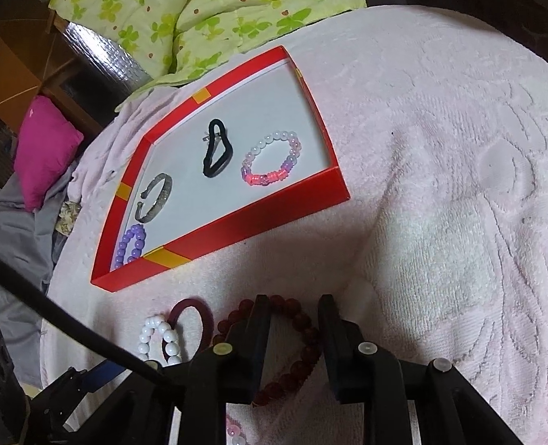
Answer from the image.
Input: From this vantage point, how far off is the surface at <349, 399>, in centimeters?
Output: 6.3 cm
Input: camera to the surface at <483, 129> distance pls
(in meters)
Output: 0.120 m
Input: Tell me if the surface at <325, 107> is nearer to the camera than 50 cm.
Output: Yep
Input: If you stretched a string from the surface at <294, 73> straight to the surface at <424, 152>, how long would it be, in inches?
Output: 7.8 in
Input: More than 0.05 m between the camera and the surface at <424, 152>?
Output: Yep
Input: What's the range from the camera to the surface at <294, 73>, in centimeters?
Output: 26.0 cm
